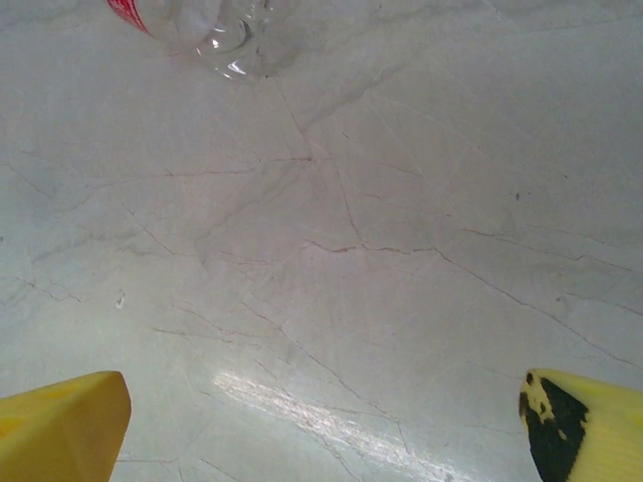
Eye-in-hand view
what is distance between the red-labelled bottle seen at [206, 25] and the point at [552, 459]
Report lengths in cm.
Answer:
approximately 20.8 cm
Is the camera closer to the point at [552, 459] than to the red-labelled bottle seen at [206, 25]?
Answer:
yes
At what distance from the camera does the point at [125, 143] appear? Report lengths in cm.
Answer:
approximately 26.9 cm
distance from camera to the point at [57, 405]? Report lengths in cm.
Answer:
approximately 7.3 cm
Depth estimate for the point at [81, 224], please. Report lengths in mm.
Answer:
approximately 280 mm
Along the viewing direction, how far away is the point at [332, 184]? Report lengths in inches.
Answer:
approximately 8.4 in
